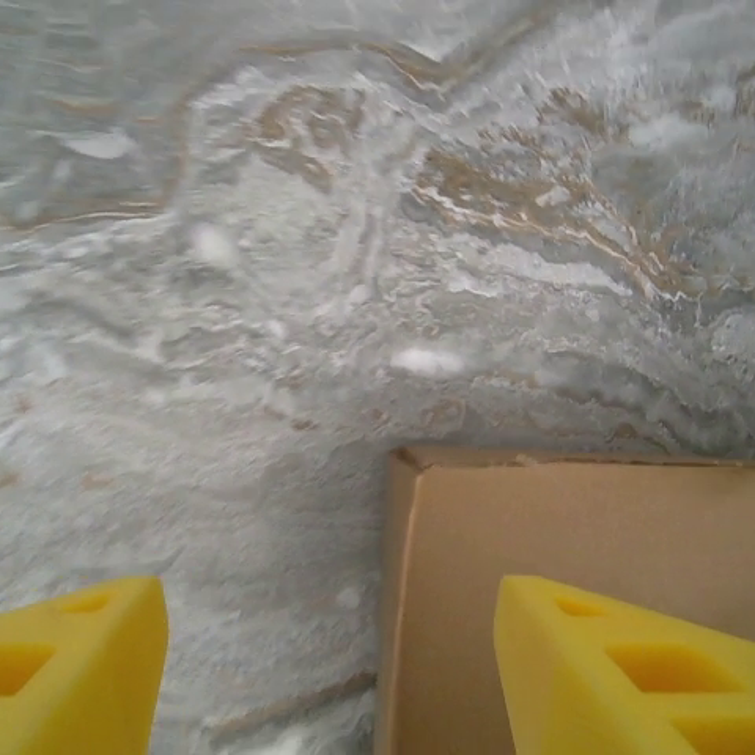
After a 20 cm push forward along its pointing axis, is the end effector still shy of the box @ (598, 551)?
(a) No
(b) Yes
(a)

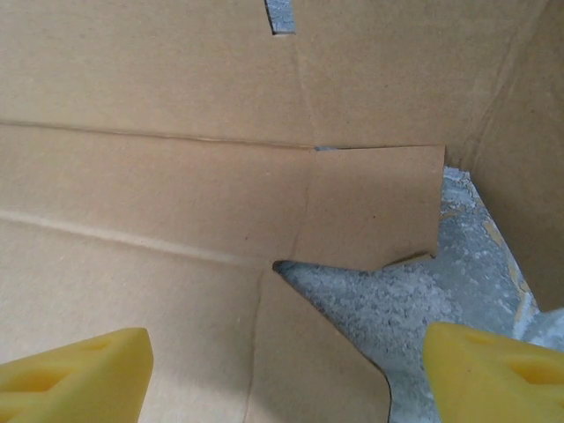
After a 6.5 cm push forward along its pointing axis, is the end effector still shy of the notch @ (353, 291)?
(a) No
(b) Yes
(a)

